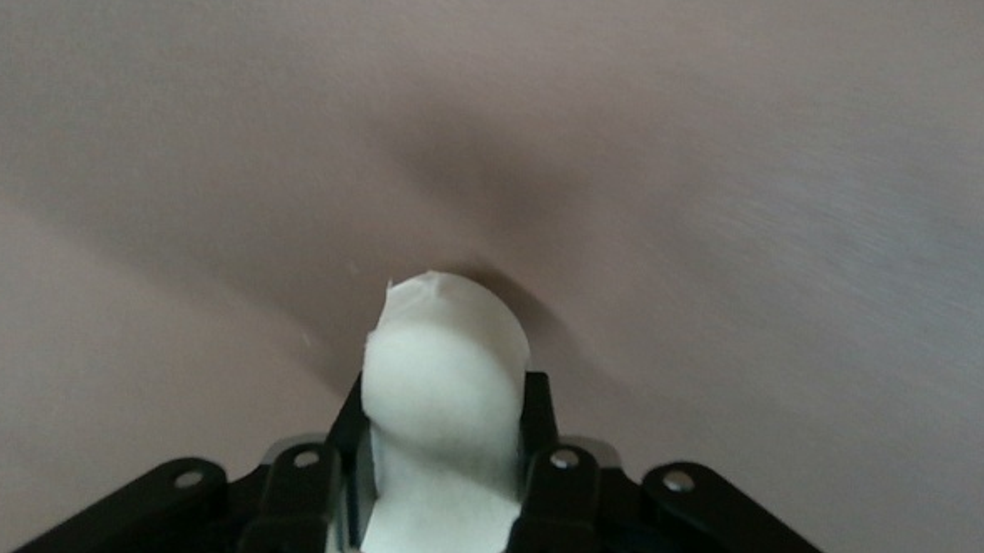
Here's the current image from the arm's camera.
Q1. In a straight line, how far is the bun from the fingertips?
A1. Measured at the fingertips, my distance to the bun is 1.4in.

